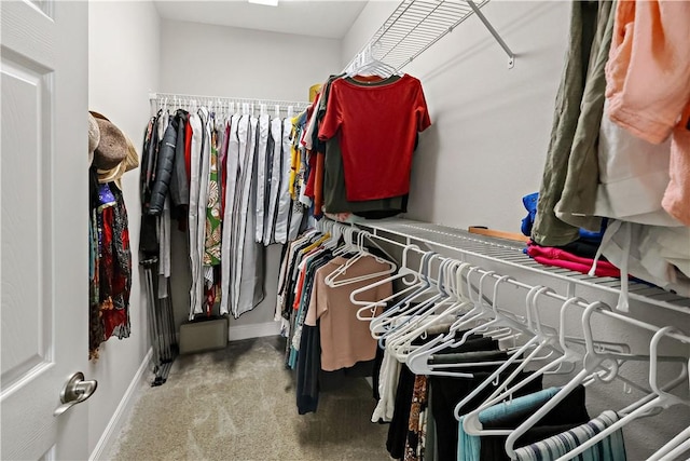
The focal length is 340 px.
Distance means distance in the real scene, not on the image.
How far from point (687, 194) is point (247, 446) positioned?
201cm

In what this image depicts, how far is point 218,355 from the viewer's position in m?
2.74

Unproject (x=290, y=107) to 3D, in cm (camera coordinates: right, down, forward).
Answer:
(-45, -102, 281)

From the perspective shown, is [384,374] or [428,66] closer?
[384,374]

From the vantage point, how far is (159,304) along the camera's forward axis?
2625mm

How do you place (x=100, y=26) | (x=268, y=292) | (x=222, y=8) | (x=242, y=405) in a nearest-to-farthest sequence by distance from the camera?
(x=100, y=26) < (x=242, y=405) < (x=222, y=8) < (x=268, y=292)

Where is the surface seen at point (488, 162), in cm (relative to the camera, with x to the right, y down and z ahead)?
(55, -26, 128)

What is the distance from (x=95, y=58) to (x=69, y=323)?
1347mm

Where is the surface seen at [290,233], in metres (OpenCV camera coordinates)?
(-0.43, 0.03, 2.65)

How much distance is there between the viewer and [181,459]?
167 centimetres

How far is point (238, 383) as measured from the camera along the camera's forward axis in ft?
7.63

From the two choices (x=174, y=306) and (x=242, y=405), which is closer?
(x=242, y=405)

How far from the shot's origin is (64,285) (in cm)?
71

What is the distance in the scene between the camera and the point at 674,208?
15.5 inches

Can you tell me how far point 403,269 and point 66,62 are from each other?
1020mm

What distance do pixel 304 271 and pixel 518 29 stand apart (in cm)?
136

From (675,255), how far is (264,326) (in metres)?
3.08

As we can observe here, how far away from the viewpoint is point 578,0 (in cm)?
53

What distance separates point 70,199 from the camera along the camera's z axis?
742mm

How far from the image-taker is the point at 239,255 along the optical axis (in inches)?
102

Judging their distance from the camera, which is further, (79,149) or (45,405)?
(79,149)

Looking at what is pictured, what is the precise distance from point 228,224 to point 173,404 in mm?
1223

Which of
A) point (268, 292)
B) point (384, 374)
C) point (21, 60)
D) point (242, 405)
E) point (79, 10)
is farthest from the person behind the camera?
point (268, 292)
